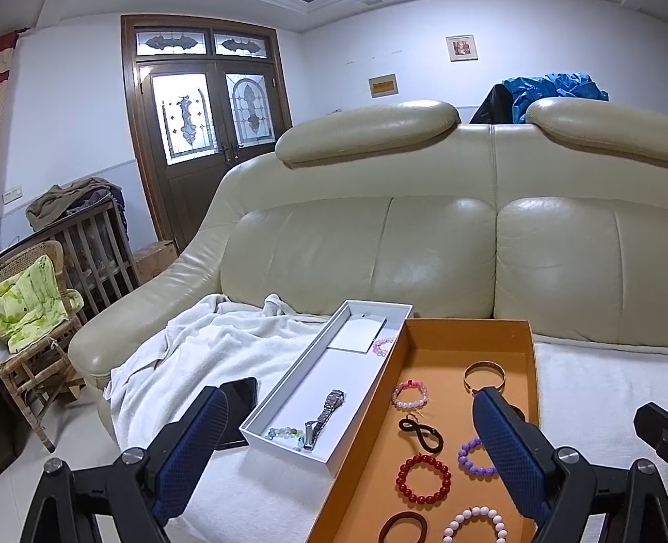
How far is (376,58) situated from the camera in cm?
358.7

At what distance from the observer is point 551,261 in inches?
18.64

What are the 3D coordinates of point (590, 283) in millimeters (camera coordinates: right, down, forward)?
(440, 9, 415)

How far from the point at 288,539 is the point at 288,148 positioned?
908 mm

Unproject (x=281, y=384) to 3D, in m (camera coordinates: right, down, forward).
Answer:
(-0.080, 0.167, 0.447)

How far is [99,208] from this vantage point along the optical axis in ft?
4.892

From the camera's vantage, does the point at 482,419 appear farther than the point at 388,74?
No

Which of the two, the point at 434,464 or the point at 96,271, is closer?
the point at 434,464

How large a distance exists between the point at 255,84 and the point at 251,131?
2.184ft

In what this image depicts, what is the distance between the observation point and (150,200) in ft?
8.090

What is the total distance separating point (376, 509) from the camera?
268mm

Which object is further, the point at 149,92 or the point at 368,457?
the point at 149,92

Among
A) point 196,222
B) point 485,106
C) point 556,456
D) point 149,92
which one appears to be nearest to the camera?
point 556,456

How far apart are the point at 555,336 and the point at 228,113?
11.969ft

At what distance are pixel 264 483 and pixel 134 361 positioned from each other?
0.444m

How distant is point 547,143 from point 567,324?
414 millimetres

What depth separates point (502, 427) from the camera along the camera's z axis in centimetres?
8.2

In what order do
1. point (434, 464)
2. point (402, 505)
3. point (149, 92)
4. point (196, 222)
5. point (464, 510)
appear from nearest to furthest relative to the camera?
1. point (464, 510)
2. point (402, 505)
3. point (434, 464)
4. point (149, 92)
5. point (196, 222)

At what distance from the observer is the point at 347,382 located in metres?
0.469

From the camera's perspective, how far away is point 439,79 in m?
3.291

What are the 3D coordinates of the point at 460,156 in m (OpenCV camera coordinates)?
(0.293, -0.277, 0.671)

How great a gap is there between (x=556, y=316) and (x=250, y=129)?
3760 mm

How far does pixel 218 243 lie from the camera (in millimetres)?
961
